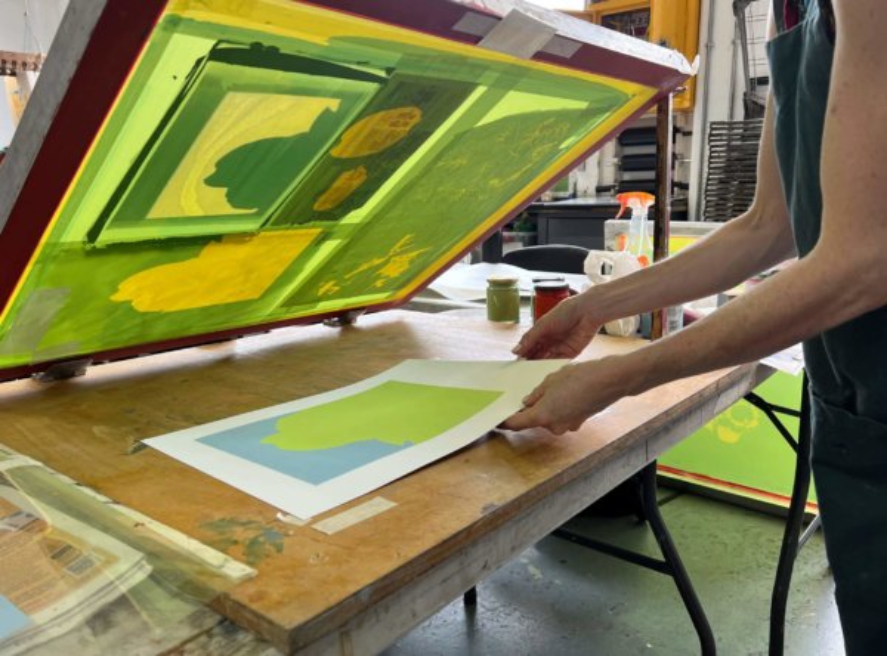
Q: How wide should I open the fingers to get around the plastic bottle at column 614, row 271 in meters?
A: About 0.10 meters, judging by the image.
